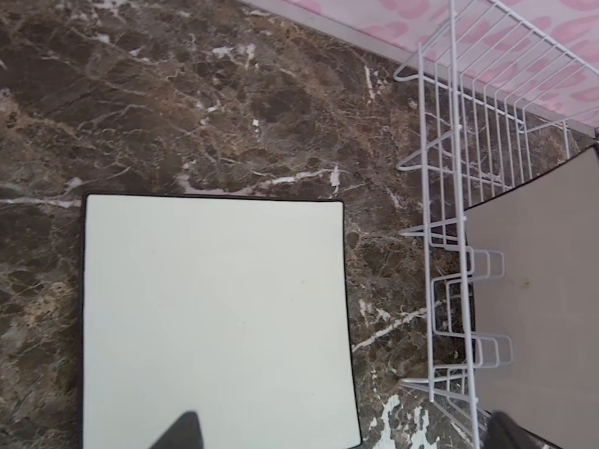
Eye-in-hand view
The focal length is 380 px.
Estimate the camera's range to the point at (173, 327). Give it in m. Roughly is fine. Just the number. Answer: 0.30
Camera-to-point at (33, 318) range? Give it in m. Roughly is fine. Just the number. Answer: 0.27
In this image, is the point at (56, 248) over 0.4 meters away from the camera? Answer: nope
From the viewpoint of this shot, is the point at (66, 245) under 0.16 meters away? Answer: nope
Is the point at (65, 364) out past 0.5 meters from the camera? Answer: nope
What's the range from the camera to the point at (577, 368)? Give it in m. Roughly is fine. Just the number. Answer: 0.27
